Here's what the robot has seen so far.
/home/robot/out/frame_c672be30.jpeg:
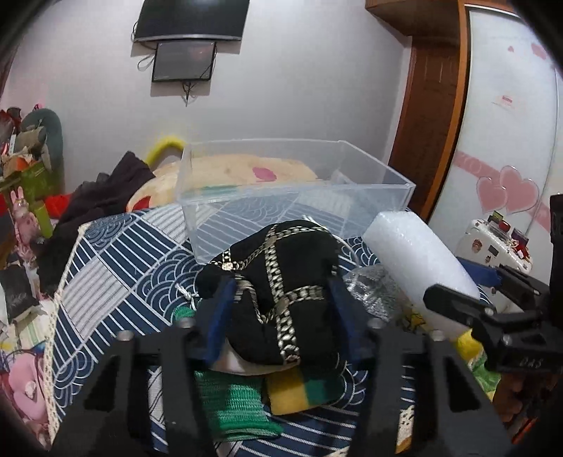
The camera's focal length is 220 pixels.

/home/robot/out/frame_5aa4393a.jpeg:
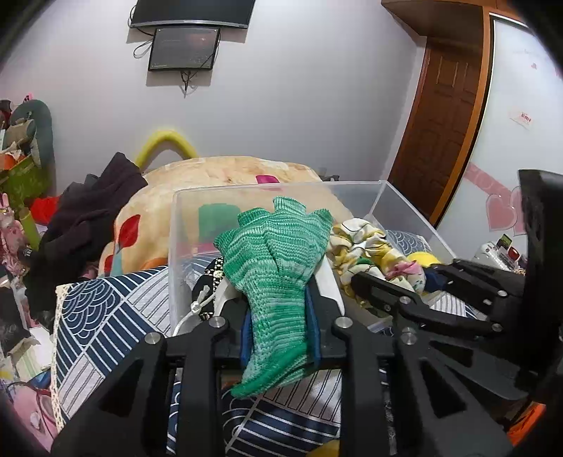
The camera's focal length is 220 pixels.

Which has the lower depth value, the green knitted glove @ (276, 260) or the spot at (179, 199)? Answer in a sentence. That would be the green knitted glove @ (276, 260).
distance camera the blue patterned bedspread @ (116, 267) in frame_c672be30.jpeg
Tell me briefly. Depth: 0.169 meters.
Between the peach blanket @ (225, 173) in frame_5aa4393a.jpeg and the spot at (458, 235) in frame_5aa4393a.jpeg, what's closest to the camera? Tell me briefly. The peach blanket @ (225, 173) in frame_5aa4393a.jpeg, I think.
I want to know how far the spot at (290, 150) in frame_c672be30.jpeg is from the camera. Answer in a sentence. The depth is 0.314 meters.
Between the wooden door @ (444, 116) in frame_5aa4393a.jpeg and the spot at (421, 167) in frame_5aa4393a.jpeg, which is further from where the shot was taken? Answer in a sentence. The spot at (421, 167) in frame_5aa4393a.jpeg is more distant.
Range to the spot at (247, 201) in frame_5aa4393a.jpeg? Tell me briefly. 0.215 meters from the camera.
